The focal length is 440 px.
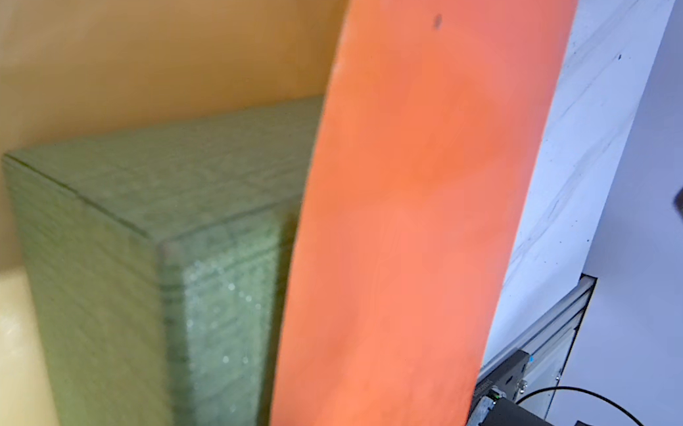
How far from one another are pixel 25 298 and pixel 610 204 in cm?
68.4

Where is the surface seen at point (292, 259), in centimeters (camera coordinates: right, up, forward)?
(-0.9, -0.7, 7.4)

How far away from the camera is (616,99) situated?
507 millimetres

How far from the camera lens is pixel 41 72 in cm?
9.9

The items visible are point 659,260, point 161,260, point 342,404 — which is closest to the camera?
point 161,260

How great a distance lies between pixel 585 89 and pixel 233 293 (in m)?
0.425

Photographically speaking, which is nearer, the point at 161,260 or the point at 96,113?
the point at 161,260

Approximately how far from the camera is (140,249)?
59 mm

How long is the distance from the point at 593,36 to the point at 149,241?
41.9cm

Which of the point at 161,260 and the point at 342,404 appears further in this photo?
the point at 342,404

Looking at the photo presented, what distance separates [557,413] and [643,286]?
237mm

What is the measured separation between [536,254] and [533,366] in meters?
0.198

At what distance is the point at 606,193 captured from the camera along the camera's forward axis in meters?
0.601

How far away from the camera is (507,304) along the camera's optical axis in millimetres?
452

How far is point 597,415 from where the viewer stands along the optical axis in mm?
749

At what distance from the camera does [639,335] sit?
69.2cm

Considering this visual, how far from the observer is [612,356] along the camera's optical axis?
0.720 metres

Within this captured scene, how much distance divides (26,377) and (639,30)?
0.542 metres

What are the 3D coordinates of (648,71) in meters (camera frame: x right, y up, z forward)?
(0.298, 0.132, 0.560)

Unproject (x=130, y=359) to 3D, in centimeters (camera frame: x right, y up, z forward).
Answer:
(-3.6, -2.4, 7.0)

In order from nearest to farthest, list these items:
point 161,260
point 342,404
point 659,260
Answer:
point 161,260 < point 342,404 < point 659,260

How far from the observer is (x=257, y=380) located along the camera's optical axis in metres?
0.074
